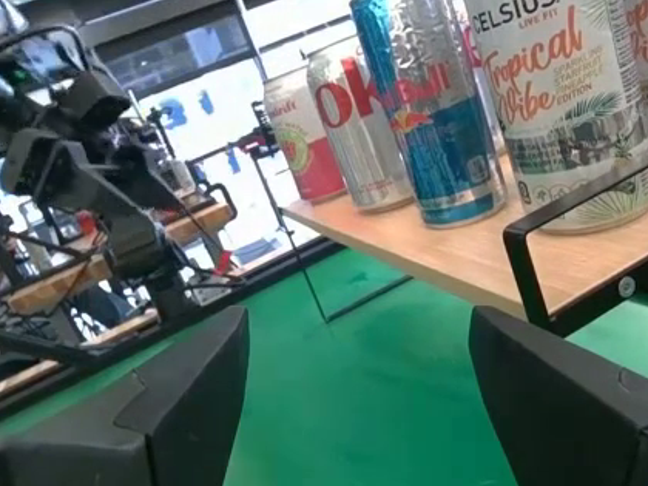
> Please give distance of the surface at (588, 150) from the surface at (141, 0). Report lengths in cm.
about 326.3cm
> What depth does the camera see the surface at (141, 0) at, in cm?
about 292.6cm
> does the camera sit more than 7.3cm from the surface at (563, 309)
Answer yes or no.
yes
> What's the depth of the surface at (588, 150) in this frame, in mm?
about 207mm
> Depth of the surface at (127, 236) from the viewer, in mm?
about 666mm
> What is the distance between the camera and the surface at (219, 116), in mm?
about 3162mm
